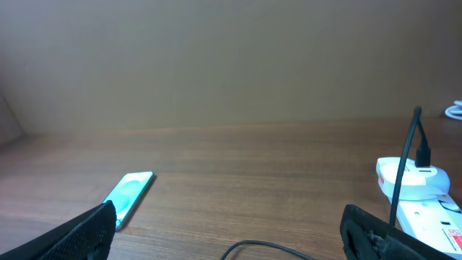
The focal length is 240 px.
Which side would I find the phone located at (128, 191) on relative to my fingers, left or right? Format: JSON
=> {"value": "left"}
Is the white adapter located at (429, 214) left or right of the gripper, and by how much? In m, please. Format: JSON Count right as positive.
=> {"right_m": 0.231}
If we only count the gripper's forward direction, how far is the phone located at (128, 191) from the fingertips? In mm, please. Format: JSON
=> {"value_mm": 274}
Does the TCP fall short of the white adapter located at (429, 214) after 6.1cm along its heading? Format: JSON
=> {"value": true}
